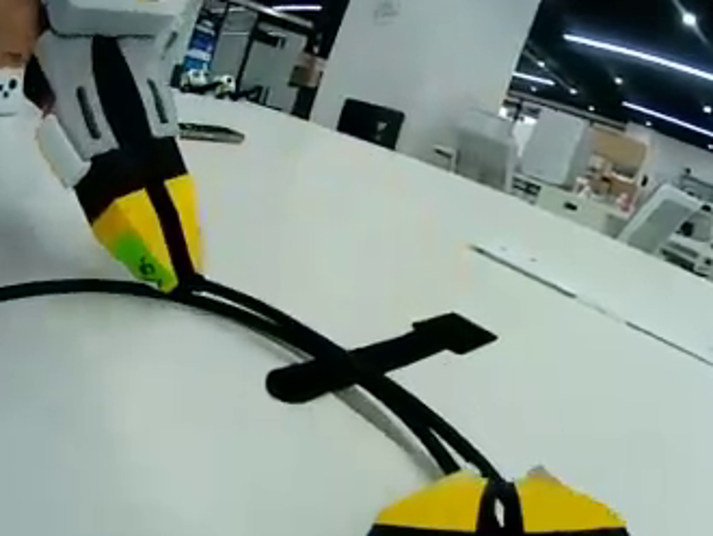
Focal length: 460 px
| the surface at column 275, row 126 depth value (millimetres) | 1097 |
| the strip at column 595, row 303 depth from viewpoint (millimetres) | 359 |
| the surface at column 262, row 277 range from camera (millimetres) | 259 |
